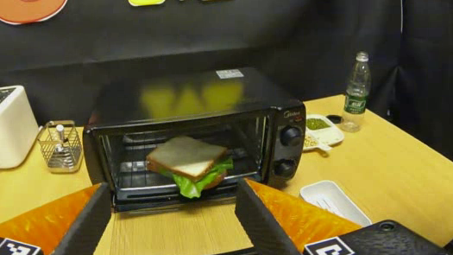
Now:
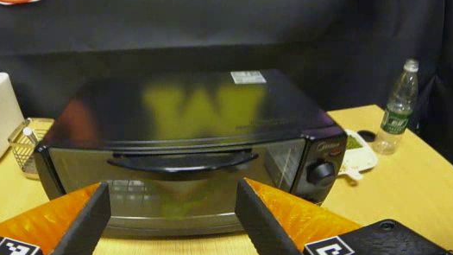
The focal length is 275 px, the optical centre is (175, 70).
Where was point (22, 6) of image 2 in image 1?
[30, 25]
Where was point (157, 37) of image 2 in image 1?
[150, 48]
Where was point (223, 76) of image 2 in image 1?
[207, 75]
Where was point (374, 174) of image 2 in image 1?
[344, 147]
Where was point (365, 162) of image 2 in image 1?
[333, 137]
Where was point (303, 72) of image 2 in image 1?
[275, 70]
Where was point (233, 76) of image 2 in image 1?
[217, 73]
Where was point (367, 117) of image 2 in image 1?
[334, 105]
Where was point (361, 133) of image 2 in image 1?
[329, 117]
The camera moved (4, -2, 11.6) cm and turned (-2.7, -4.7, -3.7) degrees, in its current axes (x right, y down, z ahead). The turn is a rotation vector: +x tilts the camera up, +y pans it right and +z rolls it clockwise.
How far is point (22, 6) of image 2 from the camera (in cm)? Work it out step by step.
In image 1: (30, 25)
Lens distortion: too large to triangulate
Depth ≈ 57.2 cm
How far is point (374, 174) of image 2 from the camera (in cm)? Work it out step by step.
In image 1: (344, 147)
Lens distortion: too large to triangulate
Depth ≈ 34.5 cm
